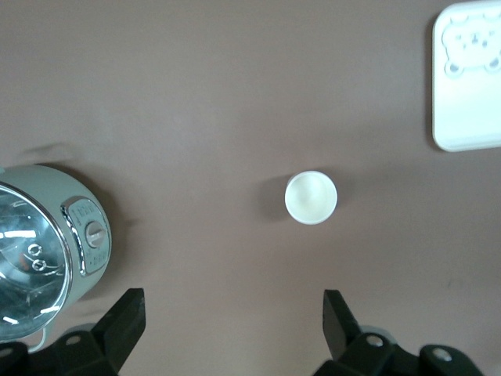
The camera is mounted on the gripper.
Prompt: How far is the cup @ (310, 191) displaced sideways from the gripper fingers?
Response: The side offset from the fingertips to the cup @ (310, 191) works out to 108mm to the right.

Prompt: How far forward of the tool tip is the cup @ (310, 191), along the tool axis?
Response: The forward distance from the fingertips along the approach axis to the cup @ (310, 191) is 359mm.

